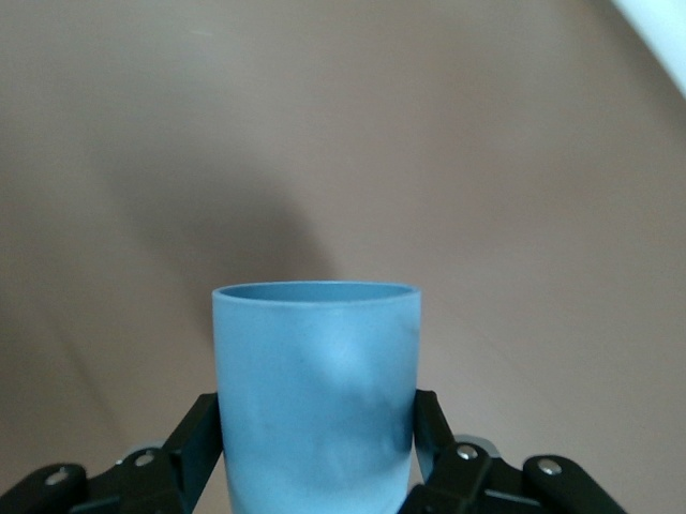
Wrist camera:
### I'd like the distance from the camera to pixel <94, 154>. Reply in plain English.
30.1 cm, roughly.

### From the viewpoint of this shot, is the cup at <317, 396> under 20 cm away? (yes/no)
Yes.

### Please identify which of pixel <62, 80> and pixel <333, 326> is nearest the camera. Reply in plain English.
The closer one is pixel <333, 326>.

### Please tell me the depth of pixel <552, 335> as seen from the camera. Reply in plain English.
I'd say 30.7 cm.

